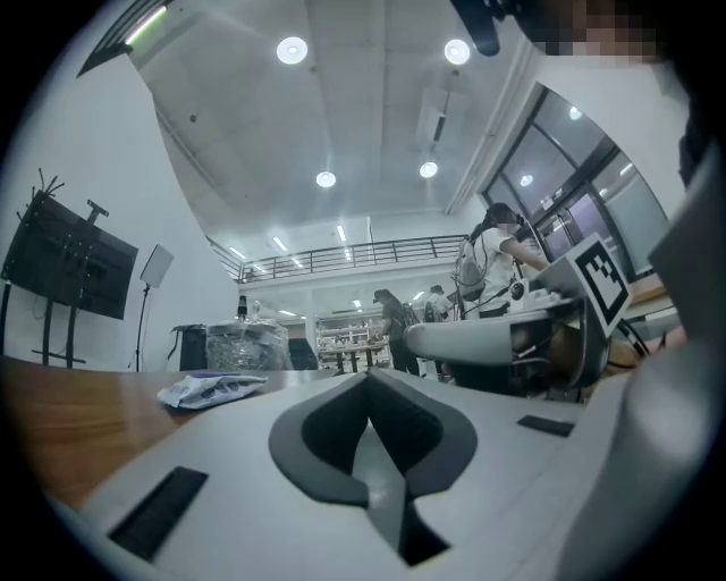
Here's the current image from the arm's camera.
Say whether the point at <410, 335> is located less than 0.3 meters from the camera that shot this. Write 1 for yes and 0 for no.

1

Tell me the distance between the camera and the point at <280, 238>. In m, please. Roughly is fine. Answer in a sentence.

The camera is 6.3 meters from the point at <280, 238>.

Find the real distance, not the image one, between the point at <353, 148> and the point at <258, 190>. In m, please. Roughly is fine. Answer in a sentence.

My estimate is 3.1 meters.

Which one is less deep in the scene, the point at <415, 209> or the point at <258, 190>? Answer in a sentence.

The closer one is the point at <258, 190>.

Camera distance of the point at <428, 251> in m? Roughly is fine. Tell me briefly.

Roughly 5.2 meters.

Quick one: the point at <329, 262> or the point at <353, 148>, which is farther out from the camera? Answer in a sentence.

The point at <329, 262> sits farther back.

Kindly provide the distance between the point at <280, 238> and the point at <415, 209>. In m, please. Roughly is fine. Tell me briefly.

About 5.4 meters apart.

